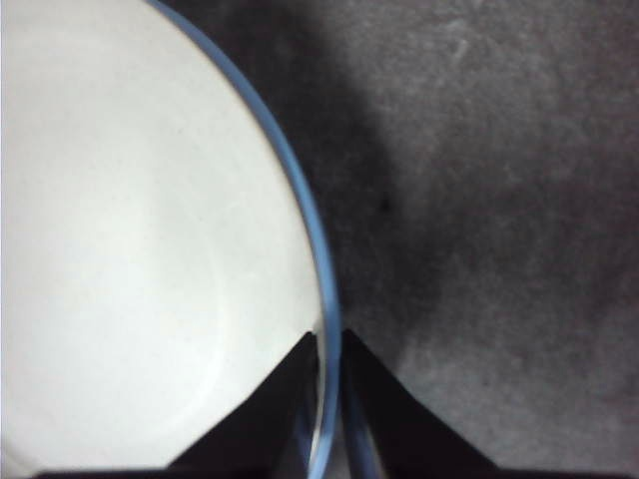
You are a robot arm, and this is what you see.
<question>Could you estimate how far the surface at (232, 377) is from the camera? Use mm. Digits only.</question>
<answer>146</answer>
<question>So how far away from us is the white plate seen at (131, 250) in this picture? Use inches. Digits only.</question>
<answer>6.0</answer>
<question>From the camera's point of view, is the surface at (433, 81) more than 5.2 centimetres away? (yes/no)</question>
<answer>Yes</answer>
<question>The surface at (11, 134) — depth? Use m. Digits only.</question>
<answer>0.158</answer>
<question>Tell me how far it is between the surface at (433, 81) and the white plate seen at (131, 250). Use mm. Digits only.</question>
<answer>110</answer>
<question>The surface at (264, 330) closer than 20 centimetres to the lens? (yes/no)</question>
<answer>Yes</answer>
